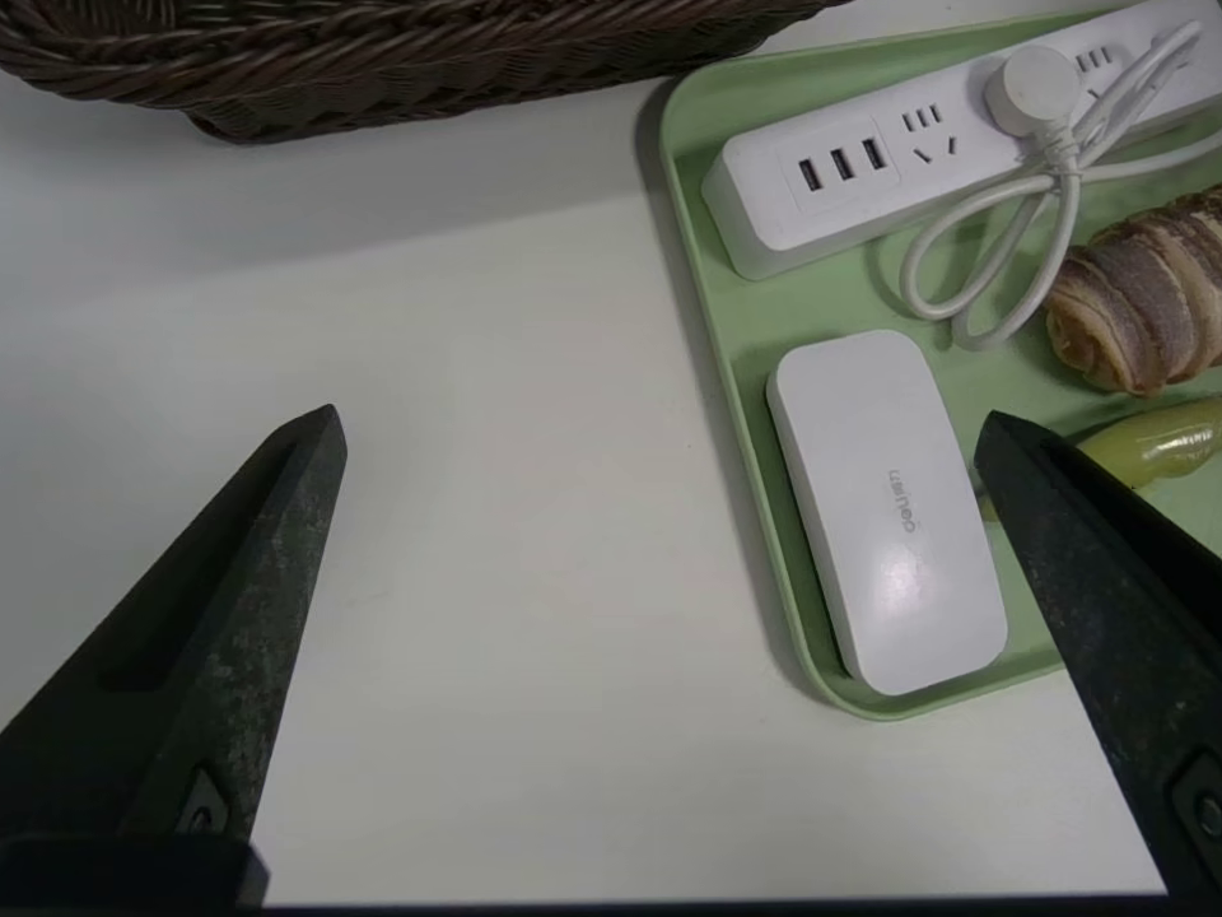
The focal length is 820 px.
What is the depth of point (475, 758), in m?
0.293
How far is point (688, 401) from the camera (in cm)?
32.2
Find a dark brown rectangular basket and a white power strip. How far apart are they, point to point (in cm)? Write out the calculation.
Dark brown rectangular basket: at (276, 68), depth ≈ 22.0 cm
White power strip: at (820, 180), depth ≈ 30.8 cm
Offset in the image plane ≈ 17.0 cm
Depth offset = 30.8 − 22.0 = 8.8 cm
Total distance = √(offset in the image plane² + depth offset²) = √(17.0² + 8.8²) = 19.1 cm
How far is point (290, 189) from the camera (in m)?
0.317
